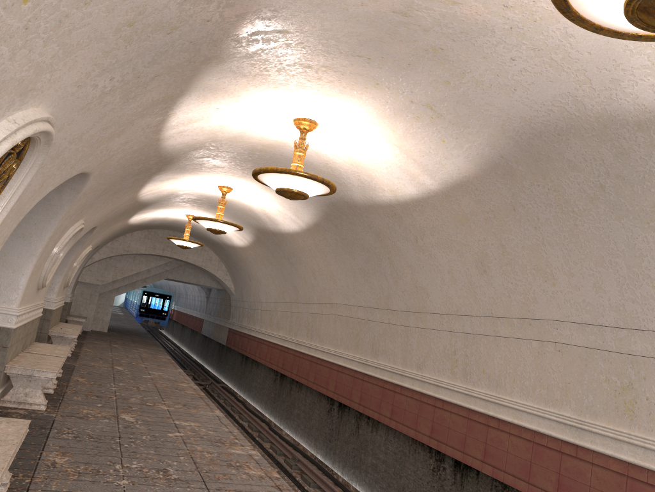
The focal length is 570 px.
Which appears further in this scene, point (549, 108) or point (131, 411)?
point (131, 411)

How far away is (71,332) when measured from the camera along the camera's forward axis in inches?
516

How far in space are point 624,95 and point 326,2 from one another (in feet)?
7.36

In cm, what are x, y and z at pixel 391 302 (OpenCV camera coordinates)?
(106, 95, 948)

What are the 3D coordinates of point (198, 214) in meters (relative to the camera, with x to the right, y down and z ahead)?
(-3.47, -0.85, 15.28)

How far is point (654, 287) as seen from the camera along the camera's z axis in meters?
4.87

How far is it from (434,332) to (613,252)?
3555 millimetres

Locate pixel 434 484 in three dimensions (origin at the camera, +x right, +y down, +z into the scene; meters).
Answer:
(1.48, 3.30, 7.86)

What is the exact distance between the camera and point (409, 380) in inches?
346

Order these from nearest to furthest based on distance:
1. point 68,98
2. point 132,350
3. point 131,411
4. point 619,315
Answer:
1. point 68,98
2. point 619,315
3. point 131,411
4. point 132,350

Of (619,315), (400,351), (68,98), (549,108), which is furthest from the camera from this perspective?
(400,351)

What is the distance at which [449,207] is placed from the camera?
692cm

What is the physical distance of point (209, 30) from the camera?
390 cm

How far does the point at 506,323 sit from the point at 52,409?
5.89 m

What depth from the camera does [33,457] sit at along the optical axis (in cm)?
534

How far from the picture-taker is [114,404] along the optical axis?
8427 millimetres

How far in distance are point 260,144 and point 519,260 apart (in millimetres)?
3814

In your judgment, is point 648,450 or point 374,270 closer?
point 648,450

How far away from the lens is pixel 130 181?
8.75 m

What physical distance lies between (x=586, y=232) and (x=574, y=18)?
3.19 metres

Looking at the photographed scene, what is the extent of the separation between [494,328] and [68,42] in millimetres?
5734

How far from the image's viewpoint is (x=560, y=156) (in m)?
5.02

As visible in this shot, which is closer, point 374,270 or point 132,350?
point 374,270
